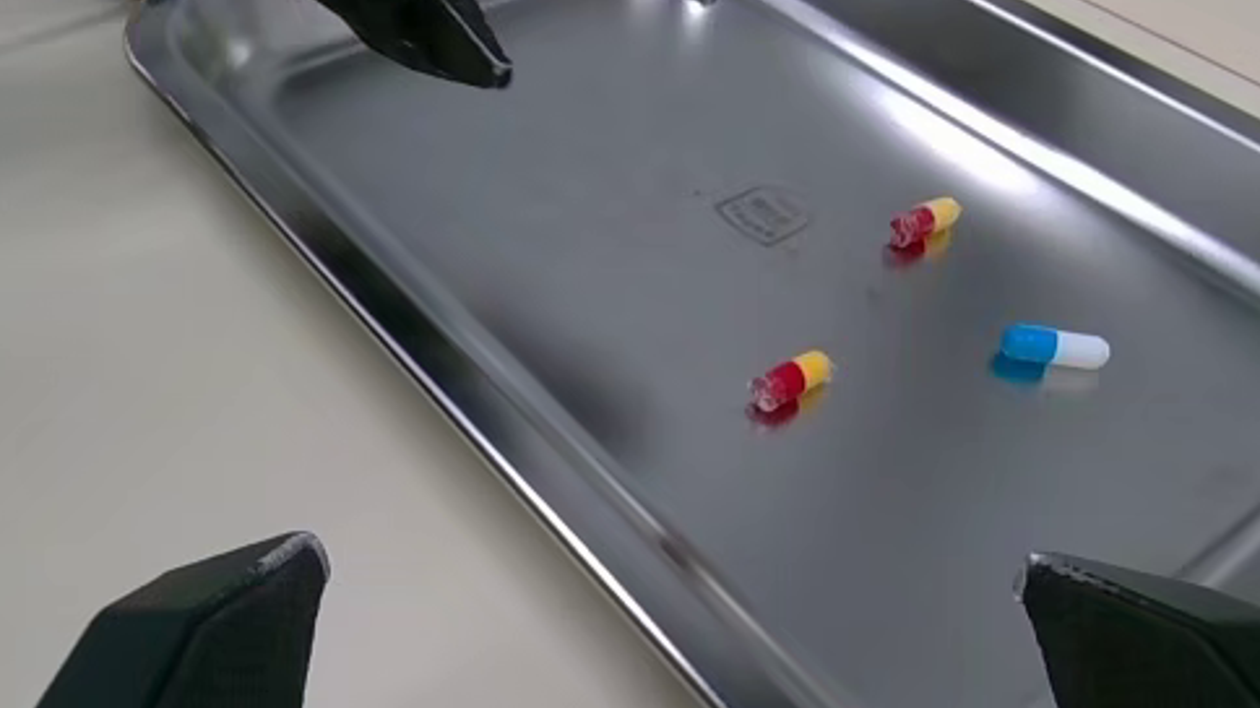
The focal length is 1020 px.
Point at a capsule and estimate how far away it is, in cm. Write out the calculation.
Pixel: (1034, 344)
Opposite edges: (1004, 338), (1106, 356)
Span in pixels = sqrt((1106 - 1004)**2 + (356 - 338)**2) = 104 px
Actual span ~ 2.3 cm
Depth = focal length * actual span / span in pixels = 1020 * 2.3 / 104 = 22.6 cm
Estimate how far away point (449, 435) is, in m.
0.21
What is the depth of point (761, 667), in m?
0.15
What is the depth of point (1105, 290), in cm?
24.1
